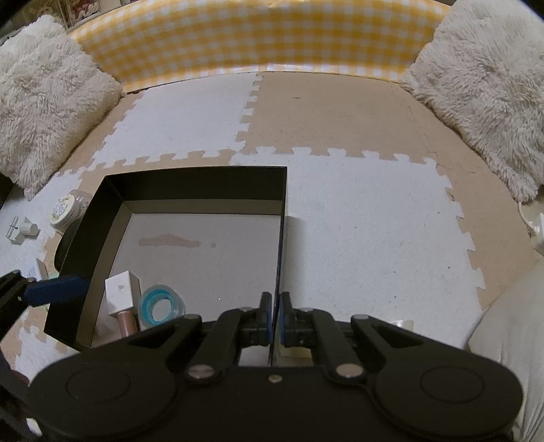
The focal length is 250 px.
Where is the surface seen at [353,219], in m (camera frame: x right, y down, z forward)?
(0.079, -0.017, 0.258)

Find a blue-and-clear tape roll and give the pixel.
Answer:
[160,307]

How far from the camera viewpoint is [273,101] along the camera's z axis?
0.396 m

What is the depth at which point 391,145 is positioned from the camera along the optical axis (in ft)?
1.062

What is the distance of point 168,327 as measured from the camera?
79 millimetres

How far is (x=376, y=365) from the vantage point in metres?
0.062

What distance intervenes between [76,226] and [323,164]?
322 millimetres

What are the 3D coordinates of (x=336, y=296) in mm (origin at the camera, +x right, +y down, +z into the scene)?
(51, 54, 216)

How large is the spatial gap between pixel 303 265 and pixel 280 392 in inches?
7.35

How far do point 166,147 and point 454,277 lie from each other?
0.418 meters

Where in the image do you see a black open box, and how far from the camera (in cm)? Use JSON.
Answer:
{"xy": [201, 179], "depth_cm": 22.3}

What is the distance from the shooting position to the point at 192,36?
1.255 ft

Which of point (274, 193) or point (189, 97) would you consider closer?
point (274, 193)

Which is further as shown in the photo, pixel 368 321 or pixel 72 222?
pixel 72 222

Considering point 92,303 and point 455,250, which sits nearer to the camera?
point 92,303

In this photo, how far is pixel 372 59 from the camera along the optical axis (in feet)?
1.380

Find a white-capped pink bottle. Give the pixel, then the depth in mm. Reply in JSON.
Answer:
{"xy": [122, 298], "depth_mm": 196}

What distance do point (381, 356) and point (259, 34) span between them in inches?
21.57

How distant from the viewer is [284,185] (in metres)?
0.187

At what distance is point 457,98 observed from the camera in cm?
30.2
